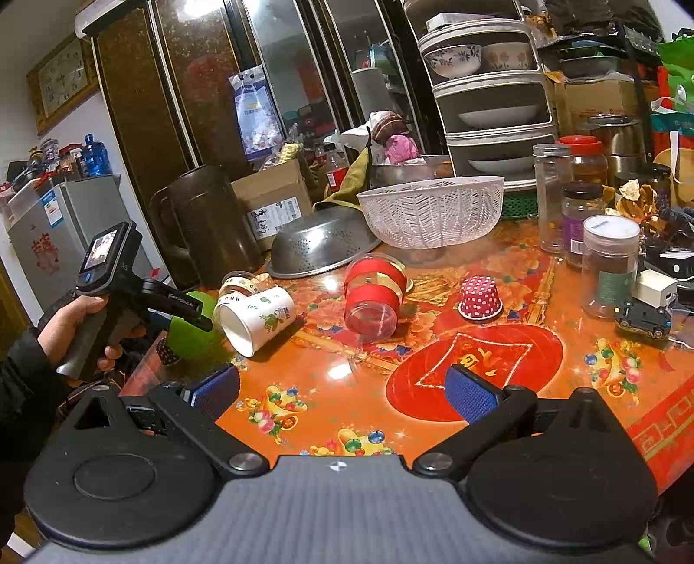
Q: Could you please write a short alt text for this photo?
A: A gripper faces a cluttered, colourful table holding cups, jars and kitchenware, while a hand at the left holds a black device.
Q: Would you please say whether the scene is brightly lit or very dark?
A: It is brightly lit.
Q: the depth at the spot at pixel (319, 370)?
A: about 327 millimeters
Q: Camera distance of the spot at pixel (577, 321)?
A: about 257 millimeters
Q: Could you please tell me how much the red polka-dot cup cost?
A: Sorry, the photo can't tell me that.
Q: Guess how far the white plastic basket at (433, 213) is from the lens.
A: about 403 millimeters
